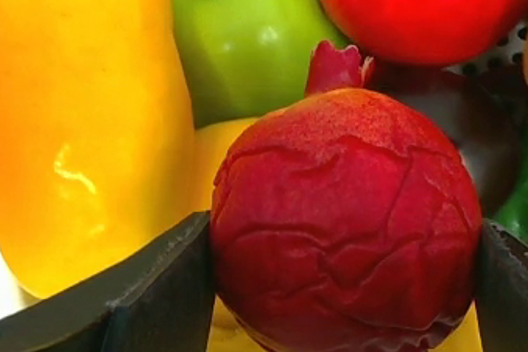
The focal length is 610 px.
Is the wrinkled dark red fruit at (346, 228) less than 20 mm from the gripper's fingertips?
Nope.
